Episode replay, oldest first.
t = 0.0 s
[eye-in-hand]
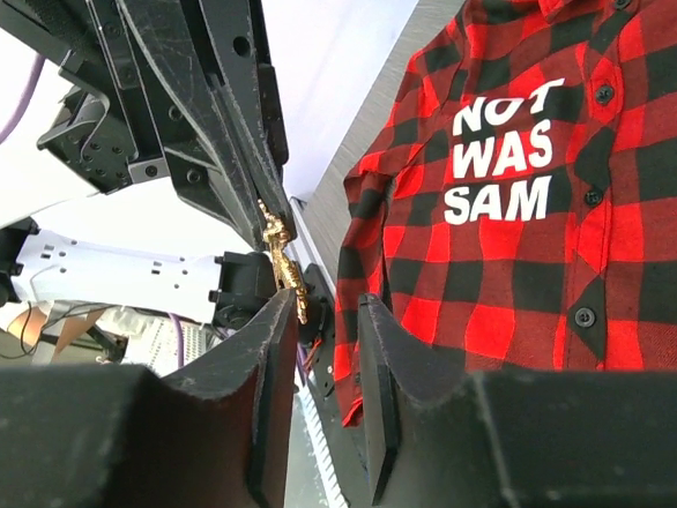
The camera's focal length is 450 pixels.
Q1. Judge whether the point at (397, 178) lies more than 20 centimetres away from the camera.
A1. yes

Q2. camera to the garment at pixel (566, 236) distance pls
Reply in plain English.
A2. That's 31.9 centimetres.

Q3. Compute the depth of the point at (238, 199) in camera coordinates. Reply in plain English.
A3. About 16.8 centimetres from the camera.

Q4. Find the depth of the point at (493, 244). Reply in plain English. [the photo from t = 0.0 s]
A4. Around 37.0 centimetres.

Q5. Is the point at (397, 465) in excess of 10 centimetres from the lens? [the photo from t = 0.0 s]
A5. no

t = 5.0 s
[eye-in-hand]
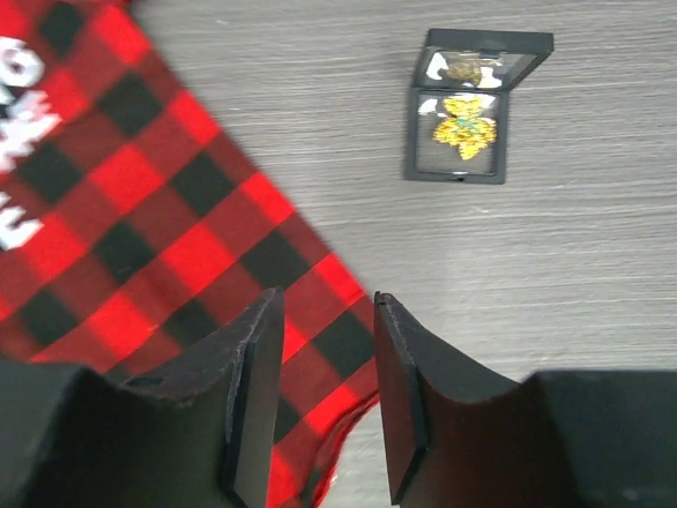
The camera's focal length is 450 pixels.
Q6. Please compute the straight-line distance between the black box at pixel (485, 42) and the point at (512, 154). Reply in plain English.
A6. Estimated: 10.2 centimetres.

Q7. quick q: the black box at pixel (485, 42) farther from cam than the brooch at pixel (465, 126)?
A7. no

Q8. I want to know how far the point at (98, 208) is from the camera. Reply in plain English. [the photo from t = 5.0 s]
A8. I'd estimate 32.7 centimetres.

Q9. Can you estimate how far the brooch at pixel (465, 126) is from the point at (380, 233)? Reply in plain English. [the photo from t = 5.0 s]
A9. Somewhere around 9.6 centimetres.

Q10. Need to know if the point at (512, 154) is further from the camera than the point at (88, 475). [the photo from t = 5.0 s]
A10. yes

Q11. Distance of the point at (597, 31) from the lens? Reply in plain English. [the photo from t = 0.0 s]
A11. Depth: 33.8 centimetres.

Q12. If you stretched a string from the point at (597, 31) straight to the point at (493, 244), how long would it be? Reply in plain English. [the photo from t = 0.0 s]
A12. I'd say 17.8 centimetres.

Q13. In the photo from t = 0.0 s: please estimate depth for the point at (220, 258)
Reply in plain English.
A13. Close to 51.4 centimetres.

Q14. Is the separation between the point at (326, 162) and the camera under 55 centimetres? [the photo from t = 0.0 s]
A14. no

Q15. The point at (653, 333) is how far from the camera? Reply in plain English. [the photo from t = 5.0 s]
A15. Roughly 32.6 centimetres from the viewpoint.

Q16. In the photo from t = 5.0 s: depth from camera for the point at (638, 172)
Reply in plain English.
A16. About 32.1 centimetres.

